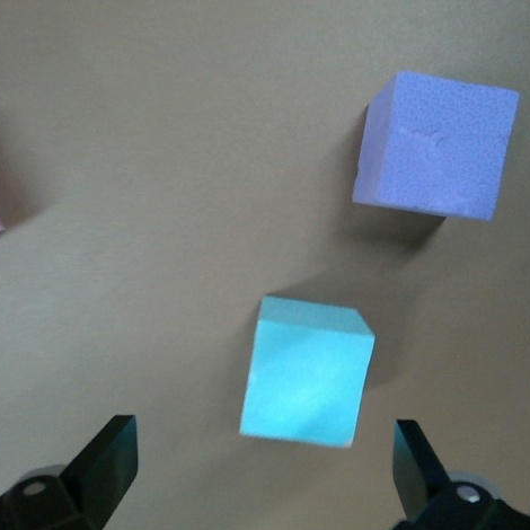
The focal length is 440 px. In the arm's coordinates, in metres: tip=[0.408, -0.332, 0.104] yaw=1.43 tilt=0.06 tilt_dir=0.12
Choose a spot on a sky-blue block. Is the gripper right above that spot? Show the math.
Sky-blue block: pixel (314, 349)
Spot straight below the gripper: (271, 385)
Offset right in the image ≈ 0.021 m
Offset up in the image ≈ 0.019 m
Image right, in the arm's axes = (cos(yaw), sin(yaw)) = (cos(1.43), sin(1.43)) = (0.140, 0.990)
Image up, in the arm's axes = (-sin(yaw), cos(yaw)) = (-0.990, 0.140)
Move = offset right · image right + offset up · image up = 0.021 · (0.140, 0.990) + 0.019 · (-0.990, 0.140) = (-0.016, 0.023) m
Target = tip + move = (0.408, -0.332) + (-0.016, 0.023) = (0.392, -0.309) m
Length of the move = √((-0.016)² + 0.023²) = 0.028 m
Lined up (within 0.02 m)? 0.028 ≥ 0.02, so no
